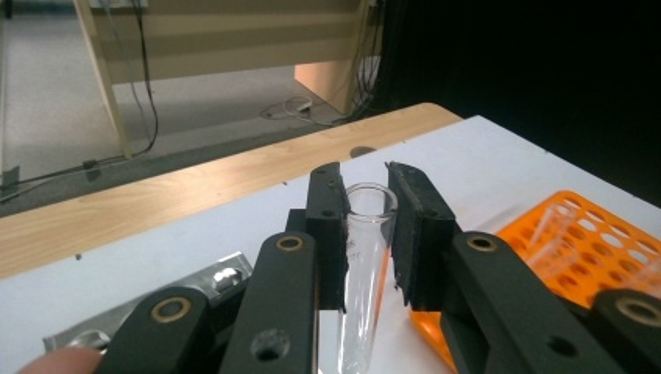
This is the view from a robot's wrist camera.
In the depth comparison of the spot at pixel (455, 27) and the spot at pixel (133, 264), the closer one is the spot at pixel (133, 264).
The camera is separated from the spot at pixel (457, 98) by 1359 mm.
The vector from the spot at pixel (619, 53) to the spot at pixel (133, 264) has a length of 1199 mm.
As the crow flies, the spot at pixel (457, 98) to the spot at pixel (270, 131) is 935 mm.
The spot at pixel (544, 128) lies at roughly 1100 mm from the camera.
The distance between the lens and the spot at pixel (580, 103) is 996 mm.
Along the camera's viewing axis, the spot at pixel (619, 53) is 895 mm out.
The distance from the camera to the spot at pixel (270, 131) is 1789 mm.
